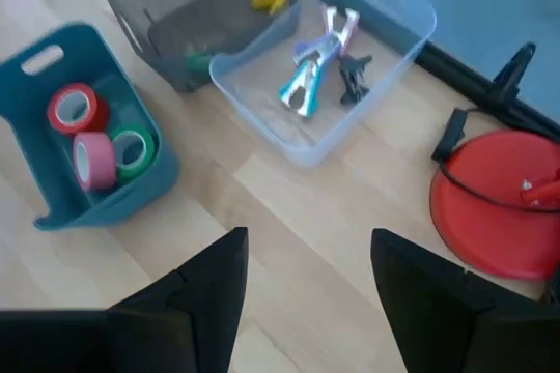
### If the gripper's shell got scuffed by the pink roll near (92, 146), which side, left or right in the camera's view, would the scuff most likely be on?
left

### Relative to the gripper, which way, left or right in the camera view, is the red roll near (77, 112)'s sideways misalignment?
left

